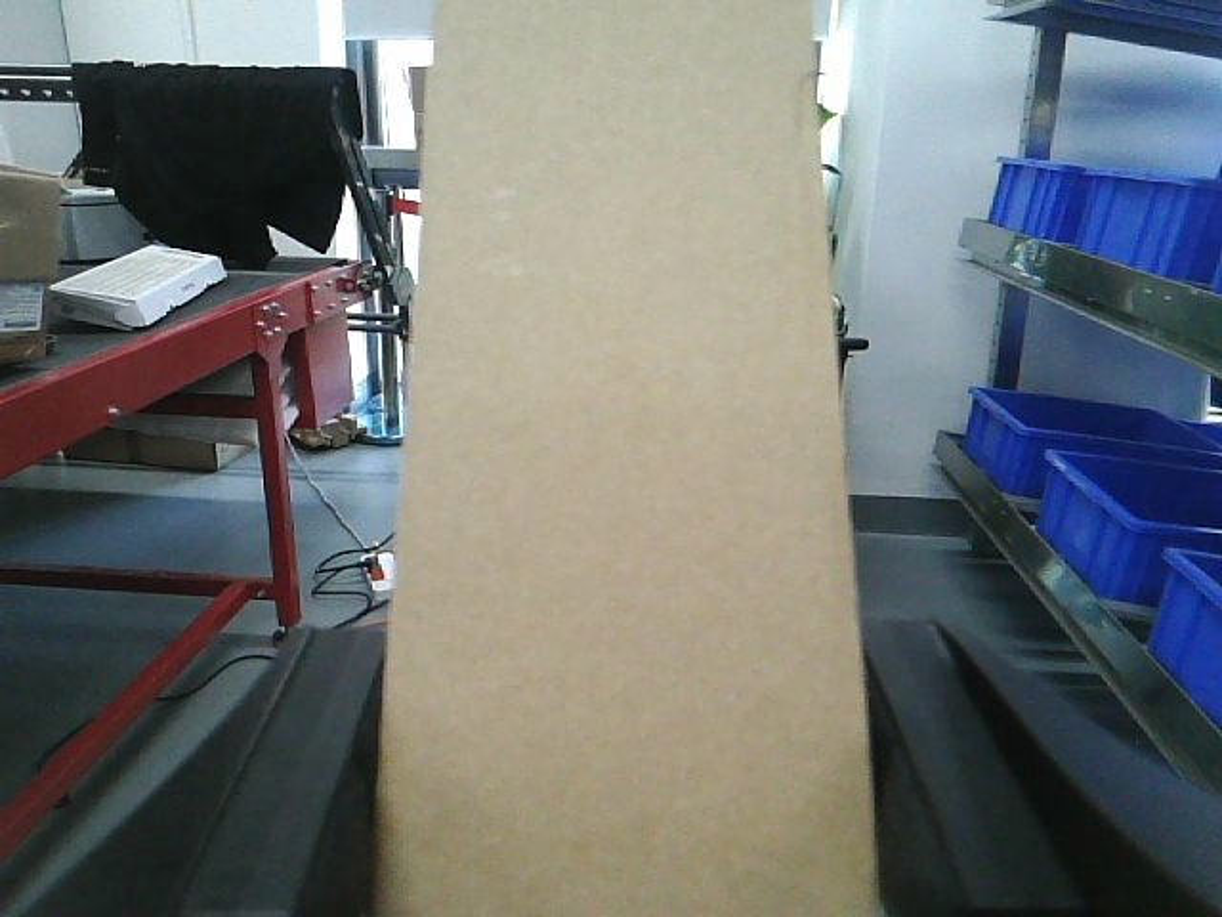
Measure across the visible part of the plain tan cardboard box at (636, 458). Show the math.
Real size ≈ 4.1 cm
Opposite edges: (407, 458), (842, 458)
Size in the image = 842 - 407 = 435 px
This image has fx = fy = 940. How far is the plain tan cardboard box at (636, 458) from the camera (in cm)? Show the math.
Distance = focal length * real size / size in the image = 940 * 4.1 / 435 = 8.9 cm
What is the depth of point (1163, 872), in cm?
6.1
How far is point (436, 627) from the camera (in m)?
0.085
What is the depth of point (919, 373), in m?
2.349
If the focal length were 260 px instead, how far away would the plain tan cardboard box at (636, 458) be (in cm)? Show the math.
Distance = focal length * real size / size in the image = 260 * 4.1 / 435 = 2.5 cm
